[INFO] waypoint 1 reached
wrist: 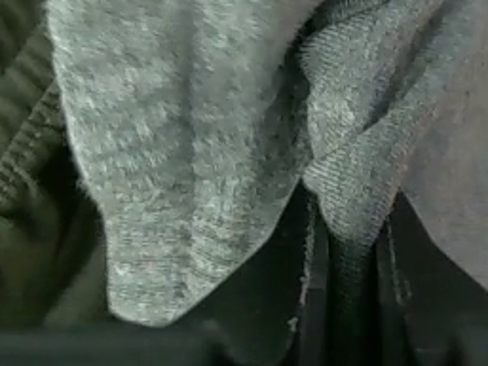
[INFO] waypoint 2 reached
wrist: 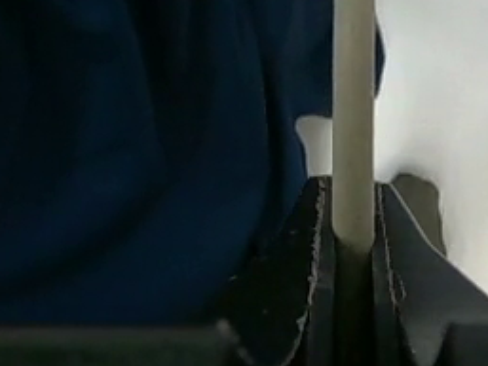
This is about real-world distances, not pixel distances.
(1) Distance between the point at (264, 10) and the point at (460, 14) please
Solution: about 25 cm
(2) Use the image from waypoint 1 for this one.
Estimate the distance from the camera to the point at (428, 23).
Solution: about 11 cm
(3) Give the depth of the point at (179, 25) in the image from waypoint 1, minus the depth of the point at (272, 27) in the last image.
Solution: -27 cm
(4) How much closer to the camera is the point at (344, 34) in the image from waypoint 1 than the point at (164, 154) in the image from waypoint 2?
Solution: 23 cm
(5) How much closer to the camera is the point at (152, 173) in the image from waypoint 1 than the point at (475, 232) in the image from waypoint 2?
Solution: 40 cm
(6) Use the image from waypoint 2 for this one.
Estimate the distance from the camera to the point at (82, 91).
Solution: about 26 cm
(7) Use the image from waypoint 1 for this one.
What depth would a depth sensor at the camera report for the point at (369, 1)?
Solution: about 11 cm
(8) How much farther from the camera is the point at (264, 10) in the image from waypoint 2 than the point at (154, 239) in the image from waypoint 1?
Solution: 24 cm
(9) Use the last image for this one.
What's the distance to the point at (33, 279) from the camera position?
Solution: about 29 cm
